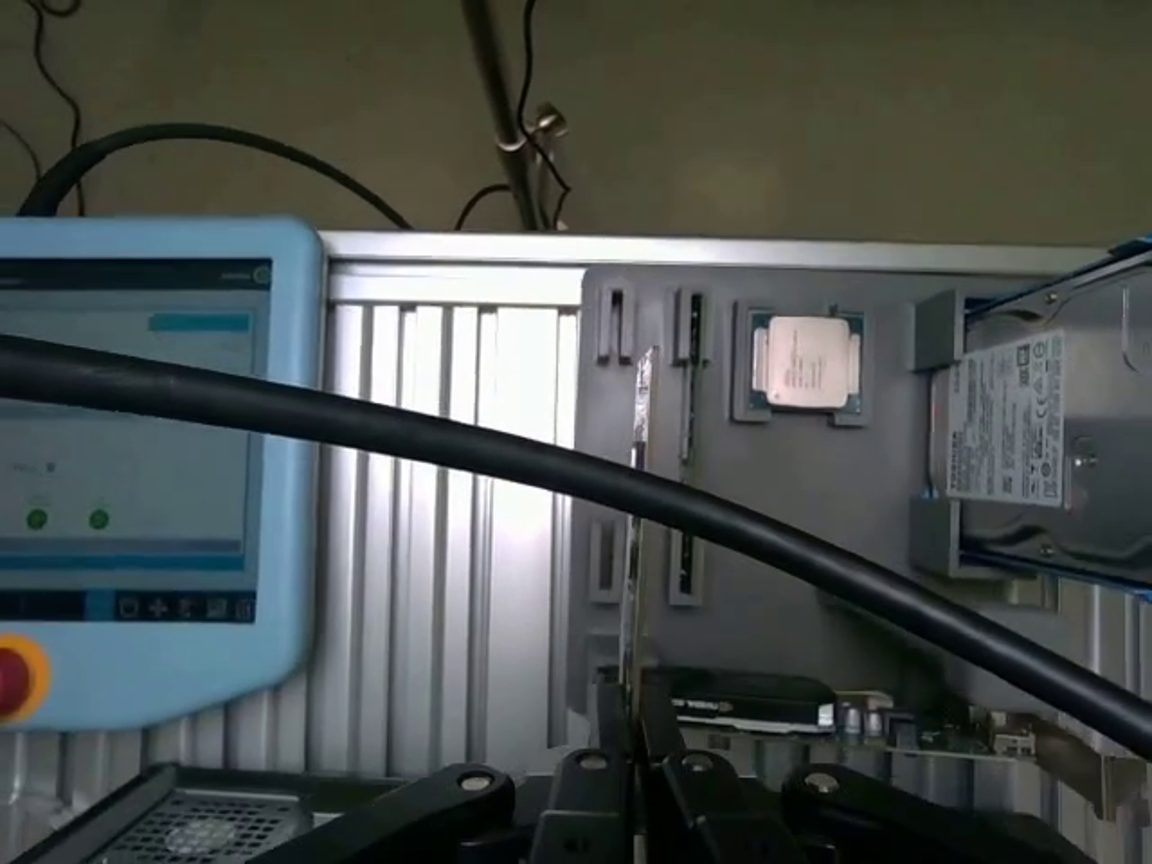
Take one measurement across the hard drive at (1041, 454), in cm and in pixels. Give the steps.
Physical span ~ 10.4 cm
Opposite edges: (1041, 285), (1041, 569)
Apparent span = 569 - 285 = 284 px
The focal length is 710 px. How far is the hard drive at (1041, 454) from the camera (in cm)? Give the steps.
Depth = focal length * physical span / apparent span = 710 * 10.4 / 284 = 26.0 cm
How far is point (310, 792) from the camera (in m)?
0.326
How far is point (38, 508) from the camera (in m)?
0.314
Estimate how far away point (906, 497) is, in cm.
33.7
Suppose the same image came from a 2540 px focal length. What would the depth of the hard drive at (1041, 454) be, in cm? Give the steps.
Depth = focal length * physical span / apparent span = 2540 * 10.4 / 284 = 93.0 cm
